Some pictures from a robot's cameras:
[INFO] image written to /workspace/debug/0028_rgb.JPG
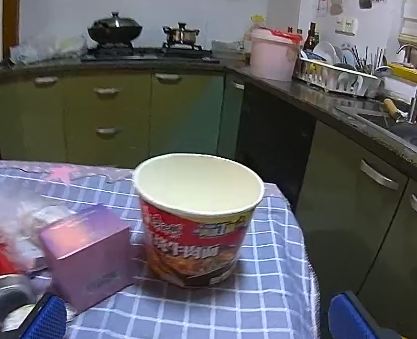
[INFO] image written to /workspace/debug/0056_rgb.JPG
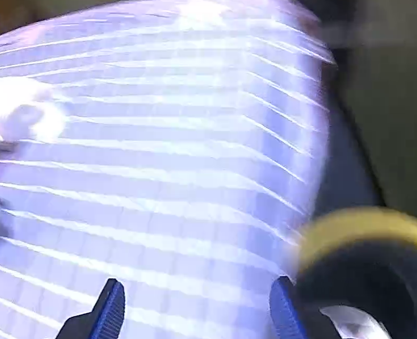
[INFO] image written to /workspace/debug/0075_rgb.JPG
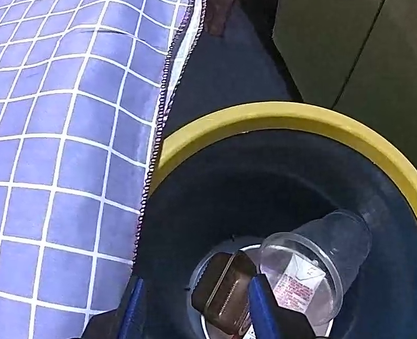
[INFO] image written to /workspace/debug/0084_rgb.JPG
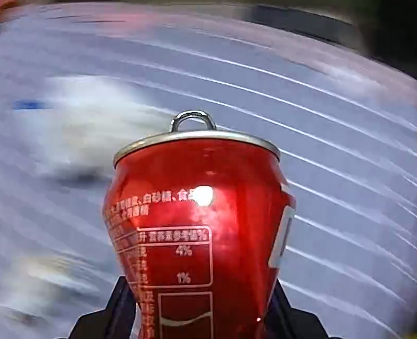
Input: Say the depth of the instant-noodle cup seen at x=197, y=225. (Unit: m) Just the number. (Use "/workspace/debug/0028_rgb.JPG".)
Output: 0.28
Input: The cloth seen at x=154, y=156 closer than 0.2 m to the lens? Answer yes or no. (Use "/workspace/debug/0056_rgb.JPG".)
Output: no
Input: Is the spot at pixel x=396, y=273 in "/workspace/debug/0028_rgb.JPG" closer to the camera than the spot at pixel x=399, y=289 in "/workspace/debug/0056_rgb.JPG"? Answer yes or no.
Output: no
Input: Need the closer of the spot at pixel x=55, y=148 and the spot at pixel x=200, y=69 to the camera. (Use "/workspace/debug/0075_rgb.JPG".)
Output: spot at pixel x=55, y=148
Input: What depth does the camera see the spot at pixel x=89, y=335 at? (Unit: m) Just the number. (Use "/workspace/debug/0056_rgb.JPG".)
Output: 0.08
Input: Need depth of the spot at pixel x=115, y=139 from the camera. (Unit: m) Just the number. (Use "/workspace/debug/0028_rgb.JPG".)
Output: 1.69
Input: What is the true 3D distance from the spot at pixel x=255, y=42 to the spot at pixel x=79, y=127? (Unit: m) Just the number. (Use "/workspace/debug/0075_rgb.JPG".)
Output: 1.08
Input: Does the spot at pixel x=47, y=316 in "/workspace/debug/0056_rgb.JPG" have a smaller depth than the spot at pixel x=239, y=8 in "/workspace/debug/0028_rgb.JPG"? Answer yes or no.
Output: yes
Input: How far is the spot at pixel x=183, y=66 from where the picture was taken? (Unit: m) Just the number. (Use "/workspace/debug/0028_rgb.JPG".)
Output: 1.62
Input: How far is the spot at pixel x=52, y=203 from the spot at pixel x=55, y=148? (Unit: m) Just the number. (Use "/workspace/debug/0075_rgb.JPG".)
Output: 0.03
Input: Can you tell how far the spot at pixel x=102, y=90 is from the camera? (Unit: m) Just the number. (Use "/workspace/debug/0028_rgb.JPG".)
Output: 1.56
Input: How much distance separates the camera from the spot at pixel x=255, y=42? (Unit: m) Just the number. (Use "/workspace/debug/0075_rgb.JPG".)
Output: 1.11
